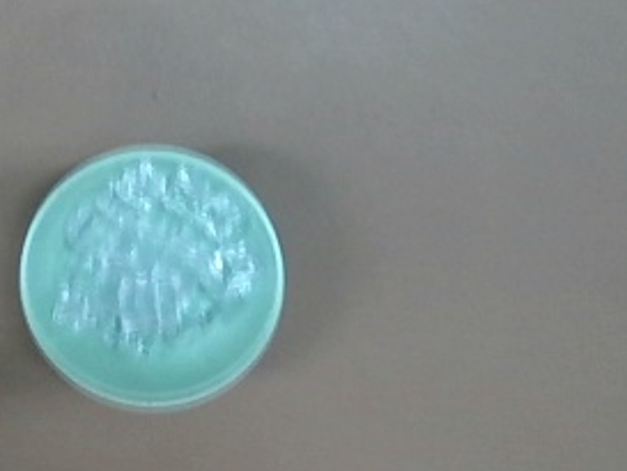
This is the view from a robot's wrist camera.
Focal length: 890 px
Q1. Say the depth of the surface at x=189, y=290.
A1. approx. 0.476 metres

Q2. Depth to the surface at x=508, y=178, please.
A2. approx. 0.511 metres

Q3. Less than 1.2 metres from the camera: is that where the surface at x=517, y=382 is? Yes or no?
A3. yes

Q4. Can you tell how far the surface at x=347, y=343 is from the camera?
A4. approx. 0.517 metres

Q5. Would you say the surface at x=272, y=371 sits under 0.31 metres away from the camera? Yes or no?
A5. no

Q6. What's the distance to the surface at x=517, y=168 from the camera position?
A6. approx. 0.511 metres

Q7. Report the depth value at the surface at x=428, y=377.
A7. approx. 0.527 metres

